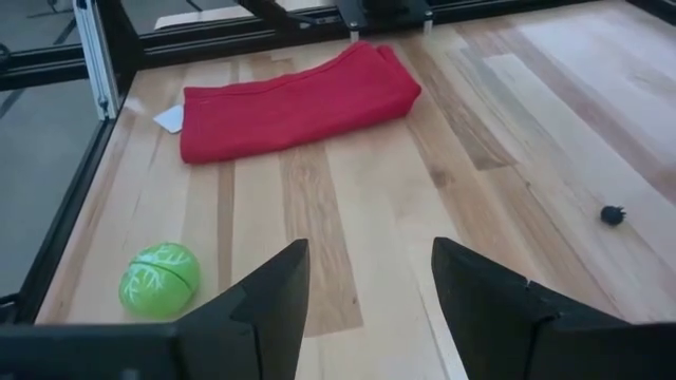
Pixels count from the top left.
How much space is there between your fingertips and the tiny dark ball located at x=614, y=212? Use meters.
approx. 0.249 metres
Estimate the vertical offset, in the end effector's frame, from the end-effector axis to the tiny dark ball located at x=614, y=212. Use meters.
down 0.050 metres
